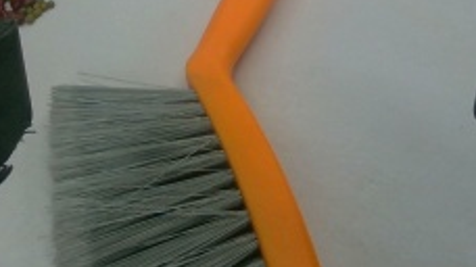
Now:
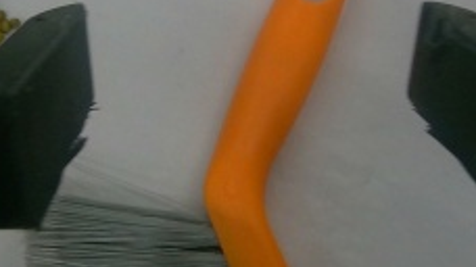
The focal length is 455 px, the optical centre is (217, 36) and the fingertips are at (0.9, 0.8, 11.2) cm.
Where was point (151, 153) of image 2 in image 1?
[148, 67]
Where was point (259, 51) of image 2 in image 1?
out of view
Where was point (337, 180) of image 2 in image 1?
[289, 78]
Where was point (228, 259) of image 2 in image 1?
[206, 104]
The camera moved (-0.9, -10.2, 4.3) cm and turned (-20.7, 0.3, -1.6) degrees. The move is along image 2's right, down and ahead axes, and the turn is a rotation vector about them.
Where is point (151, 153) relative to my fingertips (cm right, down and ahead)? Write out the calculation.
Match in image 1: (148, 67)
Lens distortion: small
With the camera's turn undone = (148, 67) rotated by (20.7, -0.3, 1.6) degrees = (144, -104)
Disparity in y = -104 − 153 = -257 px
Pixels from centre = -104 − 36 = -140 px
Depth = (focal length × move down − pixels from centre × move ahead) ÷ disparity = (455 × (-10.2) − (-140) × 4.3) ÷ (-257) = (-4641 − (-602)) ÷ (-257) = -4039 ÷ (-257) = 15.7 cm
Right of the camera = (x − centre x) × depth ÷ focal length = (151 − 217) × 15.7 ÷ 455 = -2.3 cm
Down from the camera = (y − centre y) × depth ÷ focal length = (153 − 36) × 15.7 ÷ 455 = 4.0 cm
From the fingertips = (right, down, depth) − fingertips = (-2.3, 4.0, 15.7) − (0.9, 0.8, 11.2) = (-3.2, 3.2, 4.5) cm
Is that point where the fingertips would close? no
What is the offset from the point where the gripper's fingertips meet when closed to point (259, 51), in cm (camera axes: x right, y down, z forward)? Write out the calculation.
Match in image 1: out of view, so can't triangulate
Depth by eye ≈ 16.0 cm
Right of the camera = (x − centre x) × depth ÷ focal length = (259 − 217) × 16.0 ÷ 455 = 1.5 cm
Down from the camera = (y − centre y) × depth ÷ focal length = (51 − 36) × 16.0 ÷ 455 = 0.5 cm
From the fingertips = (right, down, depth) − fingertips = (1.5, 0.5, 16.0) − (0.9, 0.8, 11.2) = (0.6, -0.3, 4.8) cm
Is that point where the fingertips would close? no
